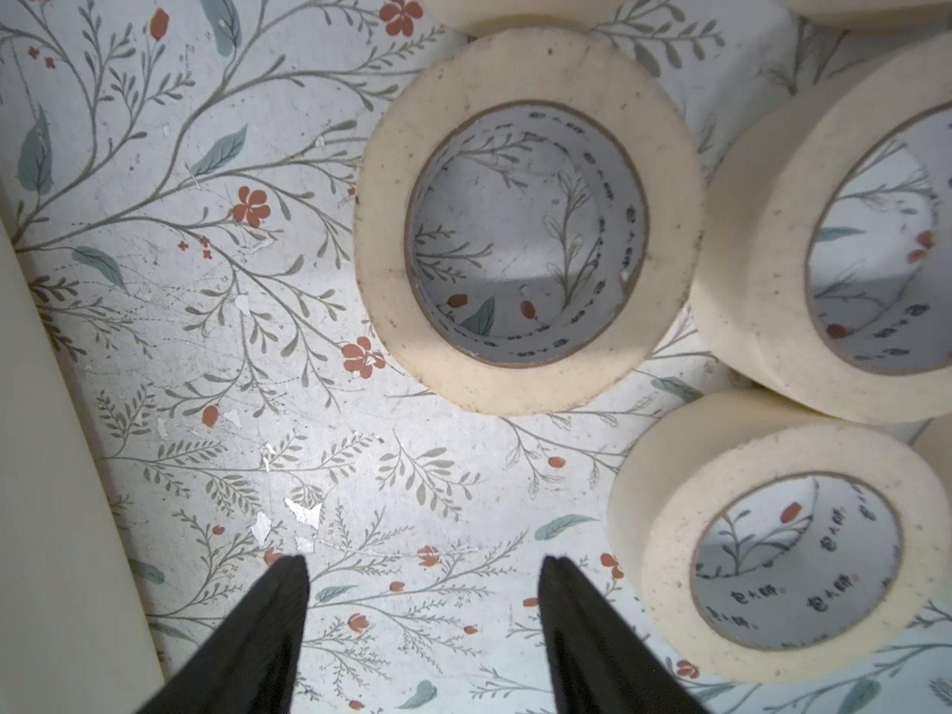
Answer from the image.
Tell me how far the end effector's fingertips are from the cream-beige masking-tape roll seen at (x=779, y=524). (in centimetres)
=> 20.9 centimetres.
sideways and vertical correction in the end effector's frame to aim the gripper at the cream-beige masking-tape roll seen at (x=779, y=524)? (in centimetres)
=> Right: 17.7 centimetres, down: 7.5 centimetres.
